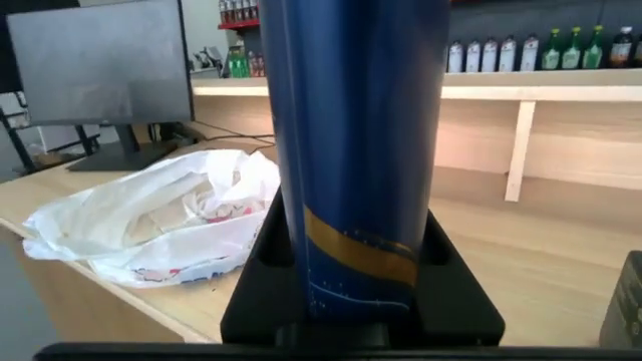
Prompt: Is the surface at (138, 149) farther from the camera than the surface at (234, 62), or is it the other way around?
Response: The farther one is the surface at (234, 62).

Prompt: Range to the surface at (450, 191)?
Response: That's 54.1 cm.

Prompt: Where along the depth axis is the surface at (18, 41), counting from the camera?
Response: Looks like 86.7 cm.

